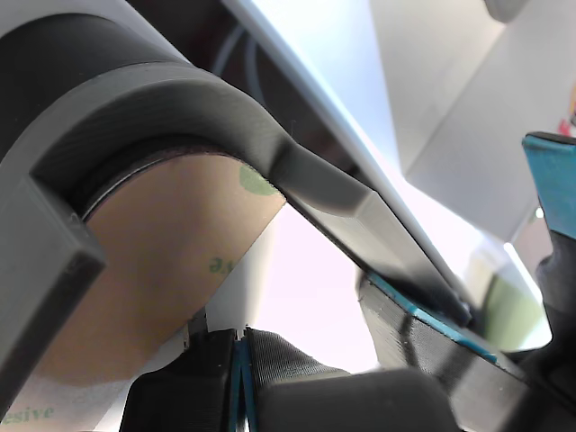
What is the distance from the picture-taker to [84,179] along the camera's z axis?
0.09 metres

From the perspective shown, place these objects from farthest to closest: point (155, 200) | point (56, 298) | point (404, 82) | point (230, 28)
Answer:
1. point (404, 82)
2. point (230, 28)
3. point (155, 200)
4. point (56, 298)

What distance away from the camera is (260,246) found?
0.12 m

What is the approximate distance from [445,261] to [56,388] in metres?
0.35

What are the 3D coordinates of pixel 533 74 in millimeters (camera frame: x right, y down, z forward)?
(132, -88, 315)

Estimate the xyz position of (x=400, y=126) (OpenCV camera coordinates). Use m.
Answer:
(0.053, -0.053, 0.313)

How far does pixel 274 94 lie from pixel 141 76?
0.532ft

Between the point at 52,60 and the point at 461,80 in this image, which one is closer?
the point at 52,60

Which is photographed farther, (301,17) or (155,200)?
(301,17)

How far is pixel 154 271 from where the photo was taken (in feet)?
0.35

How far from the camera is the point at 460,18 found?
302mm

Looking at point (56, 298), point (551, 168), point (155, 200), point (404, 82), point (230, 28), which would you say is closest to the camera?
point (56, 298)

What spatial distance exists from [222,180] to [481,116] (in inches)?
9.94

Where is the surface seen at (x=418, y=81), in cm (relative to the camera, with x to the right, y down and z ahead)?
(6.1, -7.6, 30.3)

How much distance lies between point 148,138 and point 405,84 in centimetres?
22.1

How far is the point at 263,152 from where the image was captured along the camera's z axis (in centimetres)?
11.8

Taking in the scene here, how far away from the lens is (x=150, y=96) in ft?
0.31

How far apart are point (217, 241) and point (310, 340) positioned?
0.05m

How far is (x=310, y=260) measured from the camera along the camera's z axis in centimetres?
13.8

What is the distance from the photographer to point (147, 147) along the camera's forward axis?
9.7 cm

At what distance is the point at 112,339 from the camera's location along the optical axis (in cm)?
10.6

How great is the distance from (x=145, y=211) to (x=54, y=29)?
0.183 feet
